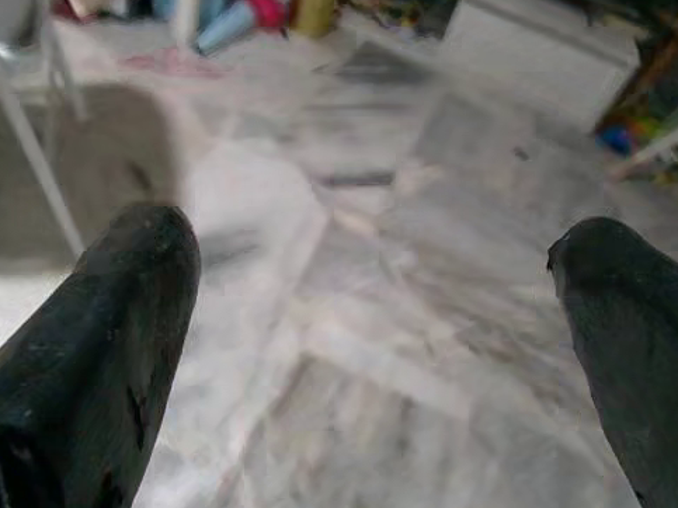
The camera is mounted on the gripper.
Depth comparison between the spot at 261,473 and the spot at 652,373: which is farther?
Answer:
the spot at 261,473
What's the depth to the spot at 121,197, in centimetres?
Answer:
107.9 centimeters
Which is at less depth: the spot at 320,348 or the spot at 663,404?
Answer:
the spot at 663,404
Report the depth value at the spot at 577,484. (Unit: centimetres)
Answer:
93.4 centimeters
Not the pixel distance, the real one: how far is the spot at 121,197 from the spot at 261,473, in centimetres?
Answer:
57.9 centimeters
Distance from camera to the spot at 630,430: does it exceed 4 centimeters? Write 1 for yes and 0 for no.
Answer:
1
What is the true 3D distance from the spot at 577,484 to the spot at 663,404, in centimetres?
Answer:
99.0 centimeters
